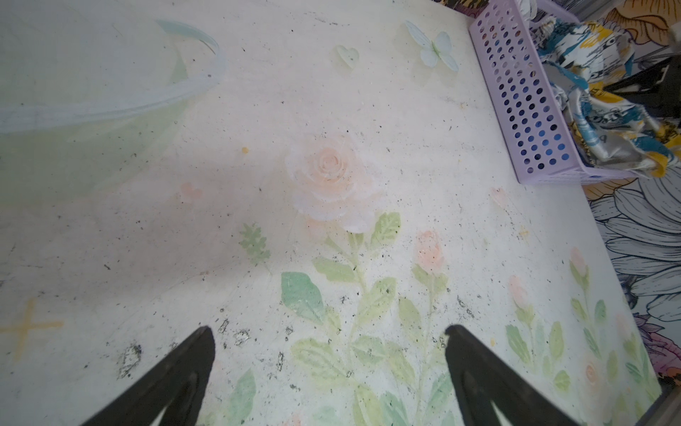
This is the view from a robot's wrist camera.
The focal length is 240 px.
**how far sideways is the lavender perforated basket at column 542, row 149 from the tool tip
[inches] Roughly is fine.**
Best guess: 13in right.

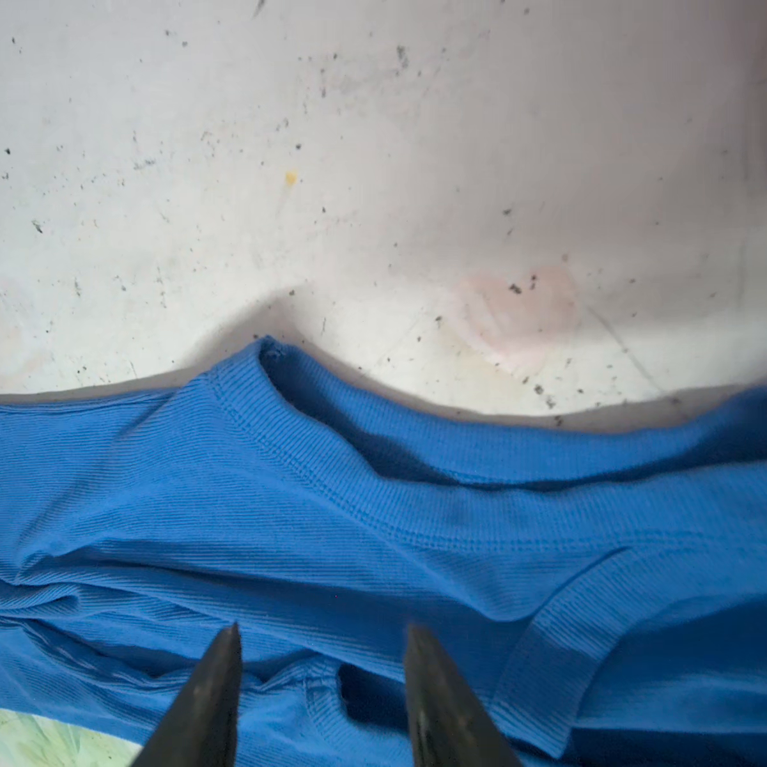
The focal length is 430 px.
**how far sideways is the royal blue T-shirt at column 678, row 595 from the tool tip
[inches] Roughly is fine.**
Best guess: 5in right.

